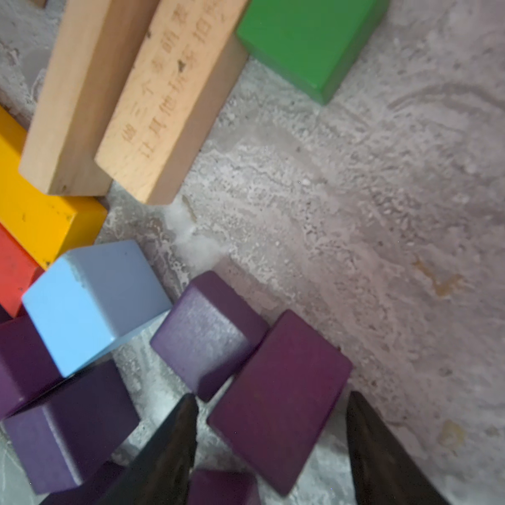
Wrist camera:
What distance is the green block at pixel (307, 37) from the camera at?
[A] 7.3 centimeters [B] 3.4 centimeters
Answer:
A
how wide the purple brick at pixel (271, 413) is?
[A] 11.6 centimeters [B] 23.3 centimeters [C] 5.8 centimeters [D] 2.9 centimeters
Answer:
D
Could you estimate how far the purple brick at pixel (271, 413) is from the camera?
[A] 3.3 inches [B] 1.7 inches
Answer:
A
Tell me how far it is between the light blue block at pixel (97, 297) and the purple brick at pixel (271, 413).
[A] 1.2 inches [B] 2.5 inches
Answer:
B
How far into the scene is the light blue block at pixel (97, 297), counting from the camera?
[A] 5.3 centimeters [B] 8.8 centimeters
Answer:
B
